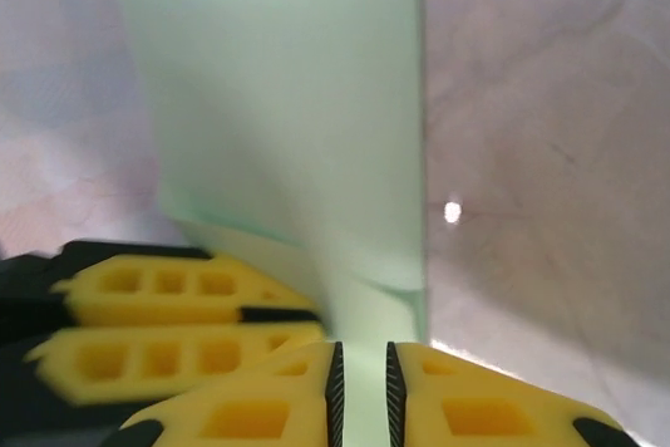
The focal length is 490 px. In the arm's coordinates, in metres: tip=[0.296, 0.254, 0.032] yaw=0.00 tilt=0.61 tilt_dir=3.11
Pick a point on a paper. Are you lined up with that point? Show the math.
Paper: pixel (286, 67)
Spot straight below the gripper: (425, 299)
Offset right in the image ≈ -0.036 m
Offset up in the image ≈ 0.048 m
Image right, in the arm's axes = (cos(yaw), sin(yaw)) = (cos(0.00), sin(0.00)) = (1.000, 0.000)
Image up, in the arm's axes = (-sin(yaw), cos(yaw)) = (0.000, 1.000)
Move = offset right * image right + offset up * image up = -0.036 * (1.000, 0.000) + 0.048 * (0.000, 1.000) = (-0.036, 0.048) m
Target = tip + move = (0.296, 0.254) + (-0.036, 0.048) = (0.260, 0.302) m
Distance to move = sqrt((-0.036)^2 + 0.048^2) = 0.060 m
Lined up (within 0.02 m)? 0.060 >= 0.02, so no
